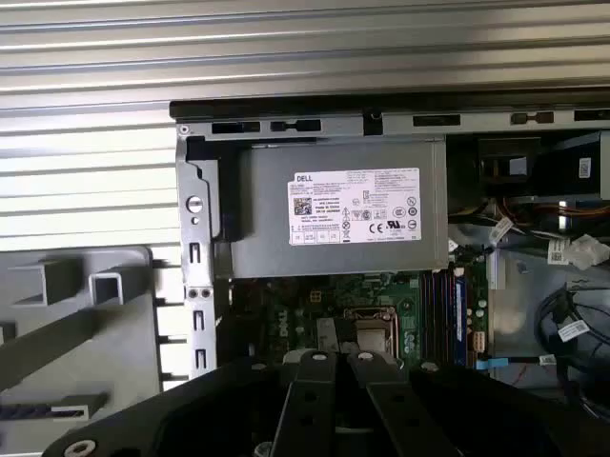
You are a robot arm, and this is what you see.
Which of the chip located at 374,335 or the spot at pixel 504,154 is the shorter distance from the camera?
The spot at pixel 504,154.

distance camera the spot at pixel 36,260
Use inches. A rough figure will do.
15 in.

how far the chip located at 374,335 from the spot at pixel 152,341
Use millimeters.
224 mm.

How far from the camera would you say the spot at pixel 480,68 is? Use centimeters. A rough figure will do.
36 cm.

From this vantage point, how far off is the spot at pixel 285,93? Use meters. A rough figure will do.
0.36 m.

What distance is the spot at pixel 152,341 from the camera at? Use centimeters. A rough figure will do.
38 cm.

